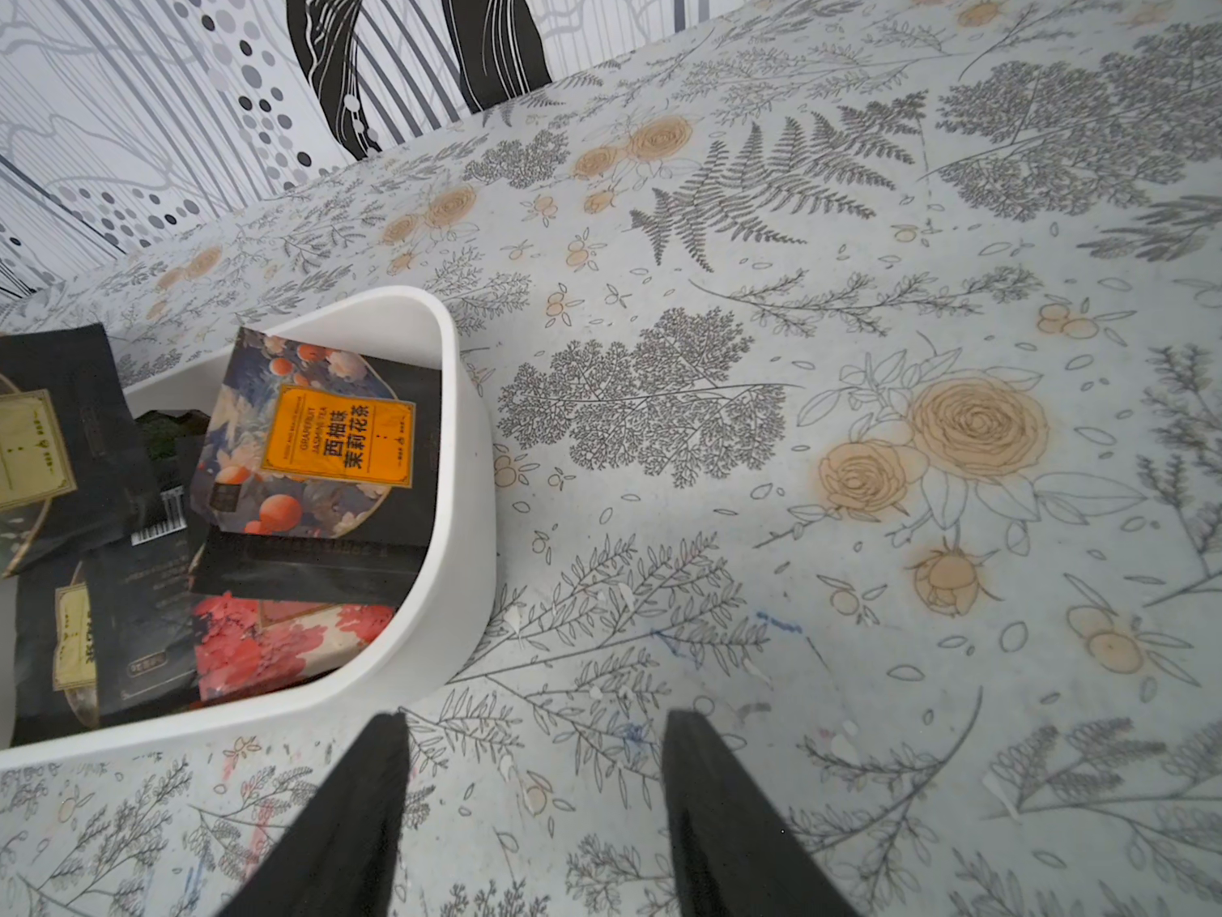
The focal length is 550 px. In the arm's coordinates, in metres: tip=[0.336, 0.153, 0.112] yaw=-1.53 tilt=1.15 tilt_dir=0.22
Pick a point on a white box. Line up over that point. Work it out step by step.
White box: pixel (393, 321)
Where the gripper would land: (652, 801)
Gap right in the picture ≈ -0.084 m
Gap up in the picture ≈ 0.170 m
Picture right, in the arm's axes = (cos(yaw), sin(yaw)) = (cos(-1.53), sin(-1.53)) = (0.041, -0.999)
Picture up, in the arm's axes = (-sin(yaw), cos(yaw)) = (0.999, 0.041)
Move = gap right × picture right + gap up × picture up = -0.084 × (0.041, -0.999) + 0.170 × (0.999, 0.041) = (0.166, 0.091) m
New position = tip + move = (0.336, 0.153) + (0.166, 0.091) = (0.502, 0.244) m
Distance to move = √(0.166² + 0.091²) = 0.189 m
Already lined up (within 0.02 m)? 0.189 ≥ 0.02, so no
